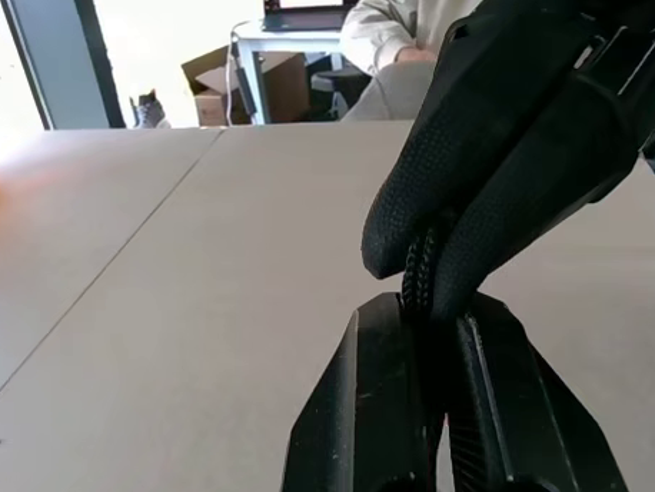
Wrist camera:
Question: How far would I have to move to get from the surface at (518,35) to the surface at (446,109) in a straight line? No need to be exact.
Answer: 2 cm

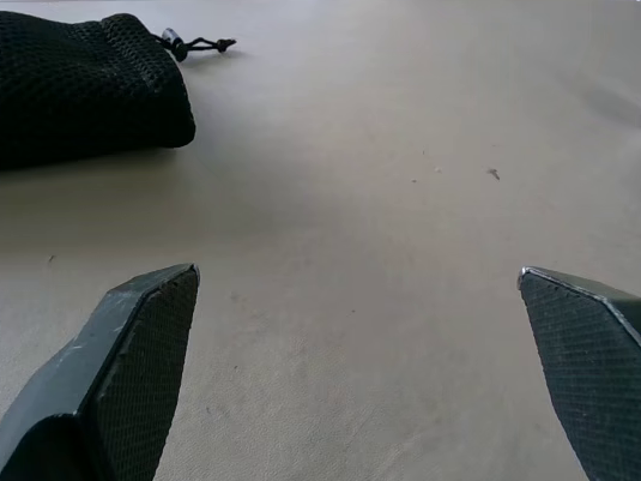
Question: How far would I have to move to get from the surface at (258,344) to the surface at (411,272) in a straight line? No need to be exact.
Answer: 7 cm

